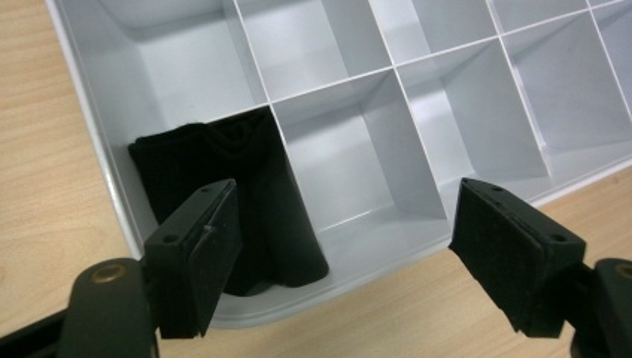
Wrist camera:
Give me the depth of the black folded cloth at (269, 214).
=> Looks like 13.8 cm.
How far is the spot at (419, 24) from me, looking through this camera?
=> Approximately 21.7 cm.
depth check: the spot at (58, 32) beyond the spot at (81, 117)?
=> no
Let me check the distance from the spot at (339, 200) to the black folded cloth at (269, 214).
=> ~6.9 cm
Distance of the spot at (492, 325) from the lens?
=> It's 21.5 cm away.
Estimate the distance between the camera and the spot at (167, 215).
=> Its depth is about 12.7 cm.
